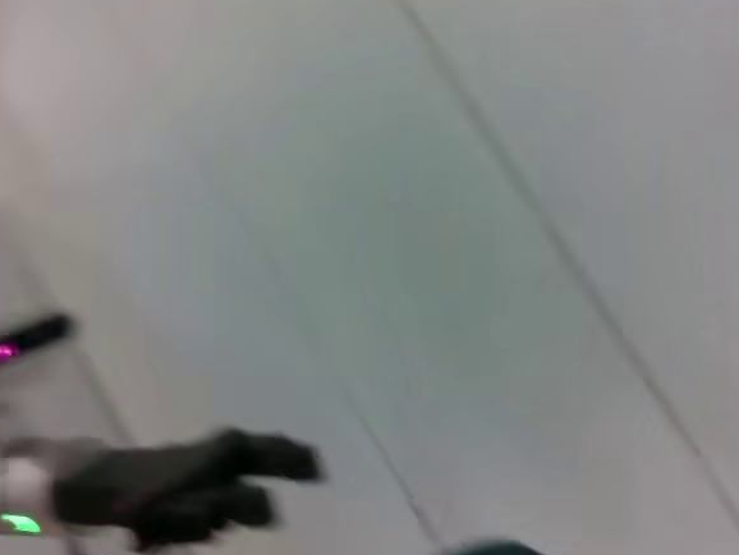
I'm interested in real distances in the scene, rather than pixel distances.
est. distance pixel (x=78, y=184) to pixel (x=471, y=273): 705 millimetres
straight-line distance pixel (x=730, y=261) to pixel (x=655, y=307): 68 millimetres
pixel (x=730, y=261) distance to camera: 512 millimetres
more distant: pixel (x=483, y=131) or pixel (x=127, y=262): Pixel (x=127, y=262)
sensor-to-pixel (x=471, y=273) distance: 670 millimetres
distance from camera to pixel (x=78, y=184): 1139 millimetres
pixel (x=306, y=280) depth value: 840 millimetres
